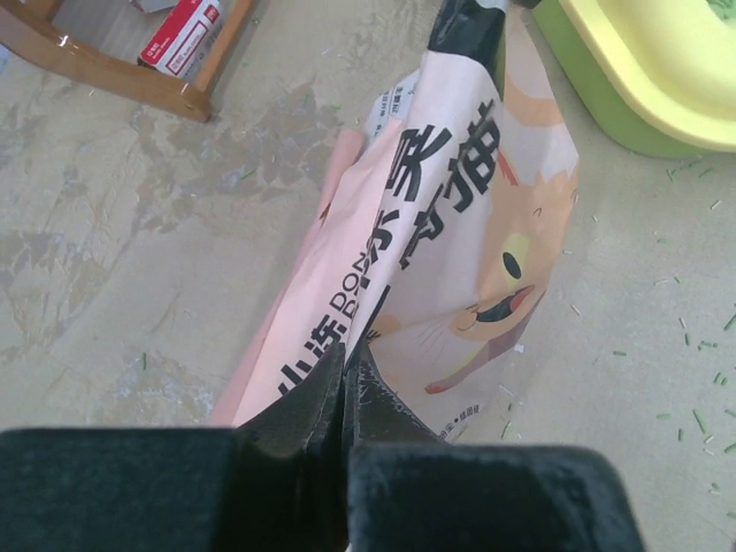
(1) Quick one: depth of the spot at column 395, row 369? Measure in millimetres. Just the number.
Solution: 160
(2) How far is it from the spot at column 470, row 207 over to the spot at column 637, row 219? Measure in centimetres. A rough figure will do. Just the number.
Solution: 21
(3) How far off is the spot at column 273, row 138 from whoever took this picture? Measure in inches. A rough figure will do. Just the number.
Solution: 13
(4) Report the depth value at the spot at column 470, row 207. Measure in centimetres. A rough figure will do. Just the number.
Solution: 14
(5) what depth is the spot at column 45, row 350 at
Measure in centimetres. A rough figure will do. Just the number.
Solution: 32
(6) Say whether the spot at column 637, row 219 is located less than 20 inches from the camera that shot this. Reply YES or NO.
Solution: YES
